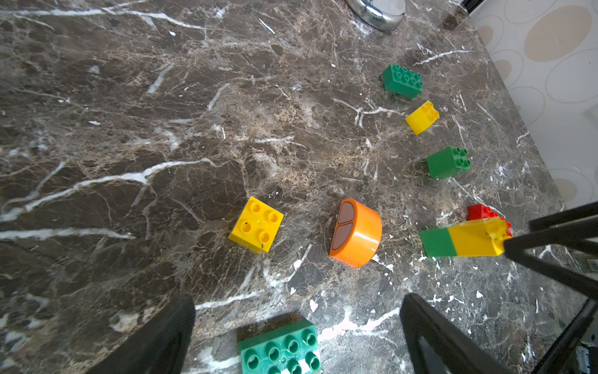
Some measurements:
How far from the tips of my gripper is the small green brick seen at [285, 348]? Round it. 4 inches.
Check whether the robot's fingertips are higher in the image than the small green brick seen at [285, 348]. Yes.
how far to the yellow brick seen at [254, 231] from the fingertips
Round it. 3 inches.
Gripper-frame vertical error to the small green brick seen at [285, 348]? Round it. 4 inches down.
